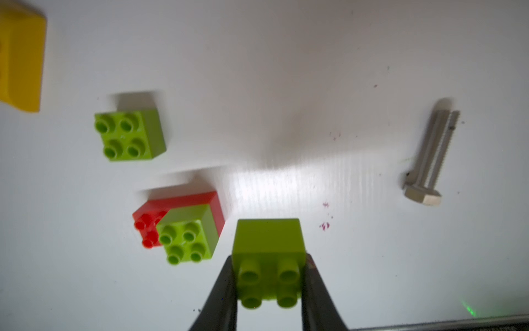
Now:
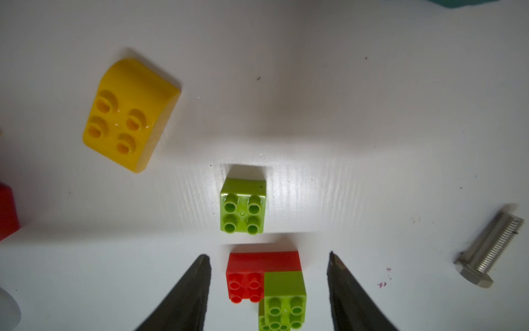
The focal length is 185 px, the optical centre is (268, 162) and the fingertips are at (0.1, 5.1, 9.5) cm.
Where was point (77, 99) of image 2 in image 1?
out of view
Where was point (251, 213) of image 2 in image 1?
[125, 131]
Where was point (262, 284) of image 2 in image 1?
[162, 218]
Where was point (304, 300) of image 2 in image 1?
[200, 227]
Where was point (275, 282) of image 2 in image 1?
[175, 214]
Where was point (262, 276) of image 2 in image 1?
[166, 212]
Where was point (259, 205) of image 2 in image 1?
[131, 122]
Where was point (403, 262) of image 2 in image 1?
[341, 194]
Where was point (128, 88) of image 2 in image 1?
out of view
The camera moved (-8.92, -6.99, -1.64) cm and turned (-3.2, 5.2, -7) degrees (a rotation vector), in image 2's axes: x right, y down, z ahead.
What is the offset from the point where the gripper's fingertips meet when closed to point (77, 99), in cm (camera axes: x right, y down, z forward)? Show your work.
Same point in image 1: out of view, so can't triangulate
Estimated depth ~ 12.0 cm
Right of the camera ~ -12.5 cm
Down from the camera ~ -3.8 cm
From the fingertips = (right, down, depth) - fingertips = (-12.5, -3.8, 12.0) - (0.1, 5.1, 9.5) = (-12.6, -8.9, 2.5) cm
Is that point where the fingertips would close? no
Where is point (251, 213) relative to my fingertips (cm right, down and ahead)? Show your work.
Same point in image 1: (125, 131)
Lens distortion: small
Corrected for the turn = (125, 131) rotated by (3.2, -5.2, 7) degrees = (100, 97)
Shift in x = 100 - 251 = -151 px
Pixels from centre = 100 - 268 = -168 px
Depth = (focal length * move right - pixels from centre * move ahead) / shift = (185 * (-8.92) - (-168) * (-1.64)) / (-151) = (-1650.2 - 275.52) / (-151) = -1925.72 / (-151) = 12.8 cm
Right of the camera ~ -1.2 cm
Down from the camera ~ 3.3 cm
From the fingertips = (right, down, depth) - fingertips = (-1.2, 3.3, 12.8) - (0.1, 5.1, 9.5) = (-1.3, -1.8, 3.3) cm
Is that point where the fingertips would close? no
